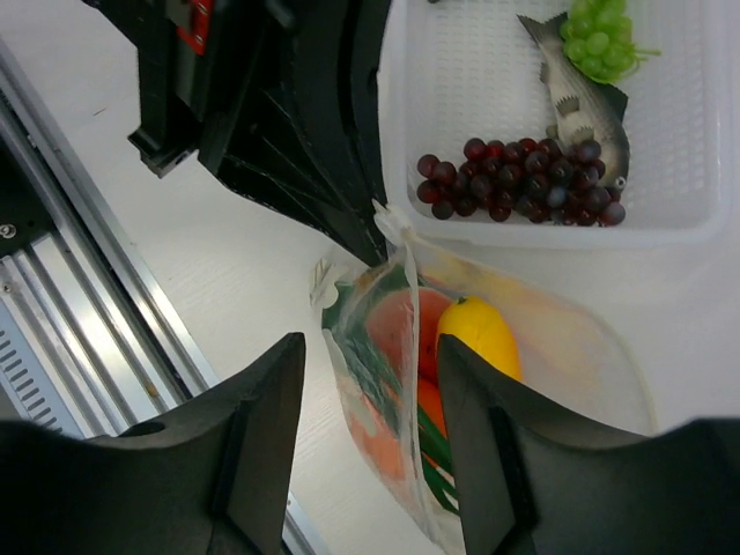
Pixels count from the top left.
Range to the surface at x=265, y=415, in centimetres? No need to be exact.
10 centimetres

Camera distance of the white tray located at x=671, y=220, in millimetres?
373 millimetres

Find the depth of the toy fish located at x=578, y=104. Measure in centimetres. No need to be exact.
41 centimetres

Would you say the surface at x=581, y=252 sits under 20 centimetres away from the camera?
No

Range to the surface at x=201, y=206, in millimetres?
444 millimetres

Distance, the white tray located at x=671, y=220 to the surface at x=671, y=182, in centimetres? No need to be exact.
4 centimetres

